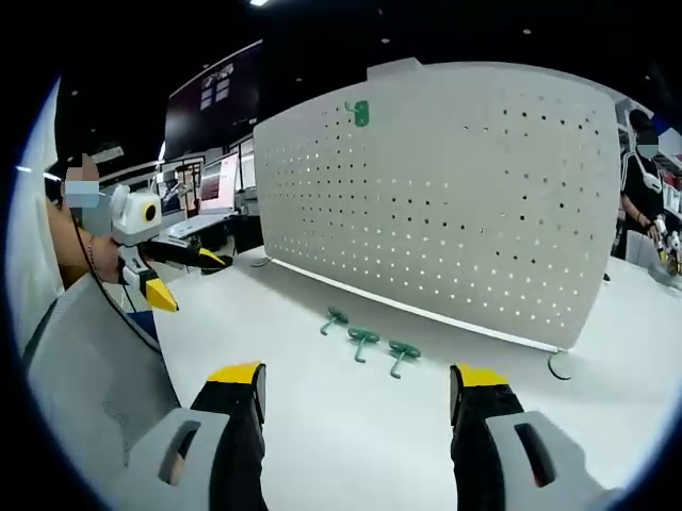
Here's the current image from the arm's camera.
the surface at (x=440, y=203) or the counter located at (x=320, y=415) nearer camera: The counter located at (x=320, y=415)
the surface at (x=227, y=297)/the surface at (x=512, y=169) closer to camera: The surface at (x=512, y=169)
distance camera to the surface at (x=244, y=169): 474 centimetres
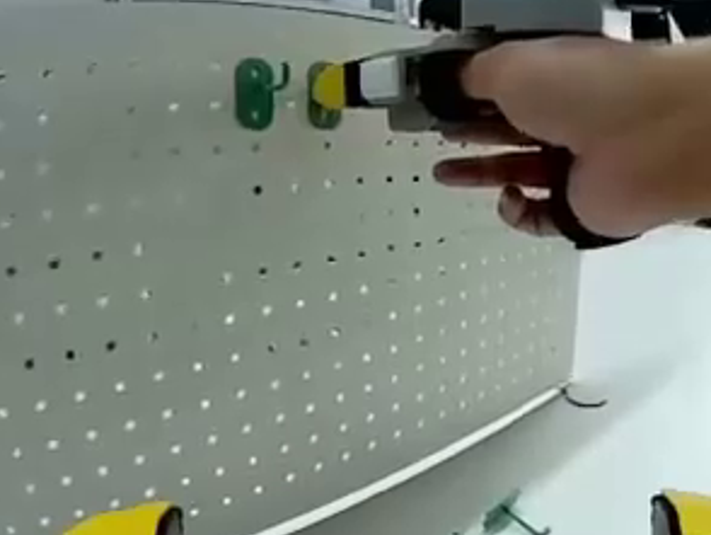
the white perforated mounting plate located at (x=117, y=308) or the surface at (x=296, y=107) nearer camera: The white perforated mounting plate located at (x=117, y=308)
the surface at (x=675, y=311)/the surface at (x=105, y=531) closer to camera: The surface at (x=105, y=531)
distance camera to the surface at (x=240, y=100): 29 centimetres
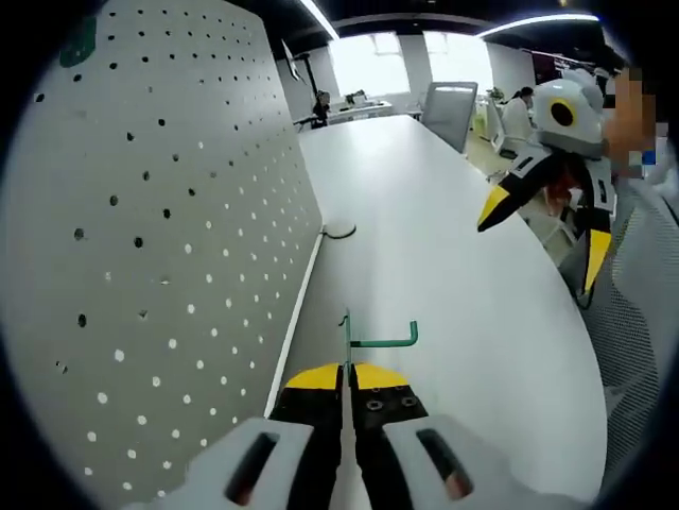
the white pegboard mounting plate located at (x=149, y=255) or the surface at (x=437, y=108) nearer camera: The white pegboard mounting plate located at (x=149, y=255)
the surface at (x=430, y=284)/the surface at (x=500, y=162) closer to camera: The surface at (x=430, y=284)
distance camera to the long white table located at (x=446, y=266): 27 centimetres
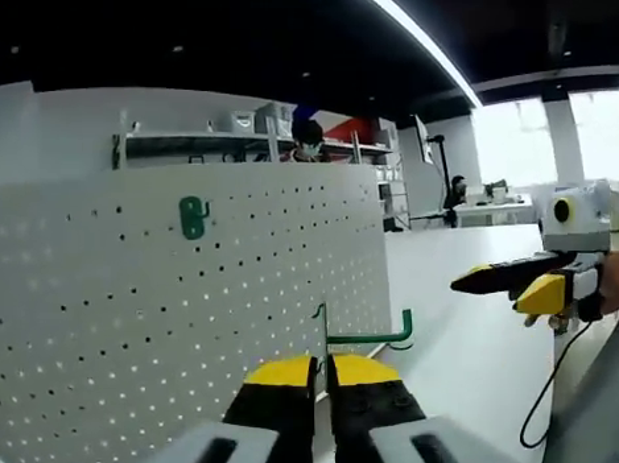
the surface at (x=186, y=235) or the standing white pegboard located at (x=130, y=325) nearer camera: The standing white pegboard located at (x=130, y=325)
the surface at (x=477, y=120)/the surface at (x=419, y=56) closer to camera: The surface at (x=419, y=56)
distance camera to the surface at (x=159, y=195): 25 centimetres
